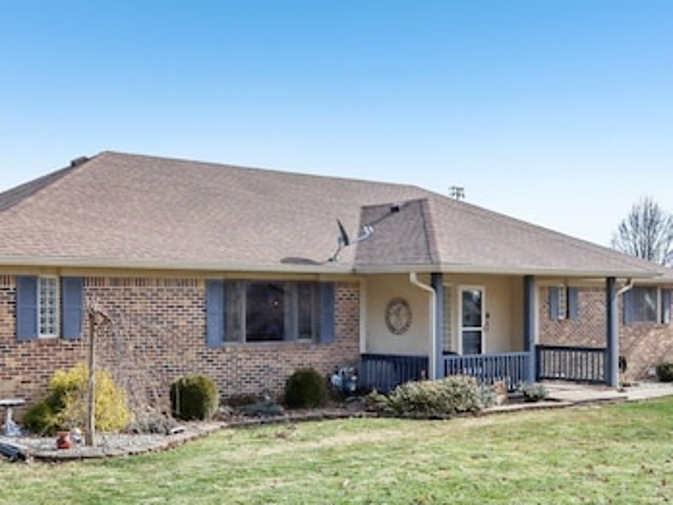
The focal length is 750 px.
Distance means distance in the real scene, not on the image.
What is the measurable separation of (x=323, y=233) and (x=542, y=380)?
628cm

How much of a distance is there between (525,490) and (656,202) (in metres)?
66.1

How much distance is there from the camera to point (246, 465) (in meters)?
9.41

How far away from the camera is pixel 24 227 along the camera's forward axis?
490 inches

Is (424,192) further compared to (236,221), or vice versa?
(424,192)

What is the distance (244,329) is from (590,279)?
9568mm

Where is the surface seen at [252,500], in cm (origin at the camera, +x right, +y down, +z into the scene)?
(-88, 259, 767)

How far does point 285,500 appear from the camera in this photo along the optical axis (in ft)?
25.2

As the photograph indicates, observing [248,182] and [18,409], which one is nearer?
[18,409]

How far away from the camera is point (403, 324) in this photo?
52.9 feet

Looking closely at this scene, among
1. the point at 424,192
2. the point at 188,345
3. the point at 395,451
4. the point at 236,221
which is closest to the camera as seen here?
the point at 395,451

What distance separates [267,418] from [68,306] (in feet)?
13.0

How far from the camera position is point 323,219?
18.0 metres

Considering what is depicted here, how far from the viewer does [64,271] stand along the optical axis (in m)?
12.3

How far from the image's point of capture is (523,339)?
17869mm

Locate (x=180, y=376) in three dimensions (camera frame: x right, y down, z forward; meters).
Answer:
(-2.85, 2.26, 13.45)

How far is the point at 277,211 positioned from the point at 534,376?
678 centimetres

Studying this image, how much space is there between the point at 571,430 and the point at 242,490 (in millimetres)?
6792

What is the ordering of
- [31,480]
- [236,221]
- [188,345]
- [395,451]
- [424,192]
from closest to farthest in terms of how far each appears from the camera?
[31,480] → [395,451] → [188,345] → [236,221] → [424,192]

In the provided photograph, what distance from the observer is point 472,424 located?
1320cm

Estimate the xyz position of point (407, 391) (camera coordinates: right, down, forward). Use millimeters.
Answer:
(1292, 2610, 14161)

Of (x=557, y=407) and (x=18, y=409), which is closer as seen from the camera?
(x=18, y=409)

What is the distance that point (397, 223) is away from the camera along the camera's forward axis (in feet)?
58.2
